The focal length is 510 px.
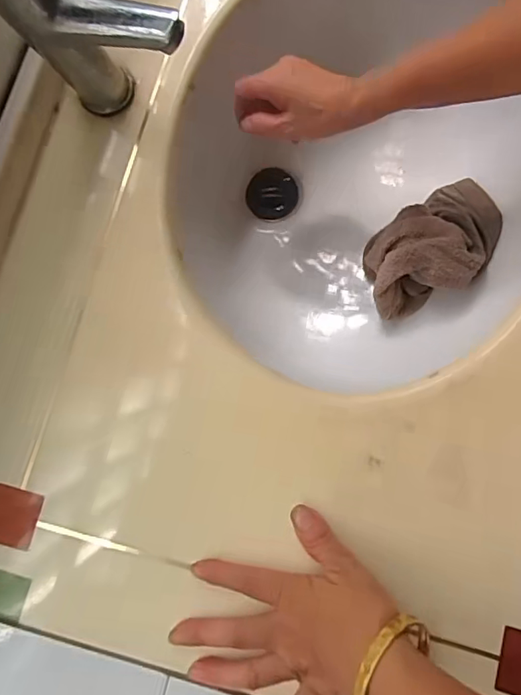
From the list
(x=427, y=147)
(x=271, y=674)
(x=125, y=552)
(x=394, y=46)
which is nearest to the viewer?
(x=271, y=674)

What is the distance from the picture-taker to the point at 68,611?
40.8 centimetres

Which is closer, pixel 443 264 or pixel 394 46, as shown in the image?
pixel 443 264

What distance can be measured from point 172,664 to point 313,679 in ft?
0.333

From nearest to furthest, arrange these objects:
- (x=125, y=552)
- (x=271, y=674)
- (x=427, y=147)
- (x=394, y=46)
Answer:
1. (x=271, y=674)
2. (x=125, y=552)
3. (x=394, y=46)
4. (x=427, y=147)

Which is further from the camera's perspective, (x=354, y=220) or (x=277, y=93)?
(x=354, y=220)

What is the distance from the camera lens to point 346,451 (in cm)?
38.1

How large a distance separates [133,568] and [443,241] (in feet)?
1.151

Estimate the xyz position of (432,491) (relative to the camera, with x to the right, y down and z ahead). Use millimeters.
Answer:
(124, 100, 368)

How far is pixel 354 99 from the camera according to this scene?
36.9cm

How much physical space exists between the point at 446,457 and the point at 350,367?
147mm

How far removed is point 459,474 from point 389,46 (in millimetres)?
420

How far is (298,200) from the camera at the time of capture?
1.896 feet

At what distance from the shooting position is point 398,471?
37.1 cm

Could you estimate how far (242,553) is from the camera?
0.389 metres

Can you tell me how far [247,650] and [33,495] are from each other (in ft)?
0.614

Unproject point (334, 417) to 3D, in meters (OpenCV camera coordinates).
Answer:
(0.057, 0.049, 0.384)

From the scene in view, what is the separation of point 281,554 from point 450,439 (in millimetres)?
143

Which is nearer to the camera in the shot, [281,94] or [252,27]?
[281,94]

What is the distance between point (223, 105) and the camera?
0.566 meters

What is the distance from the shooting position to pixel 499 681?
0.363 m

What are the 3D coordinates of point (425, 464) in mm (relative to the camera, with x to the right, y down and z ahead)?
(120, 81, 368)

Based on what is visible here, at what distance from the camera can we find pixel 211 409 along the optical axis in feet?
1.317
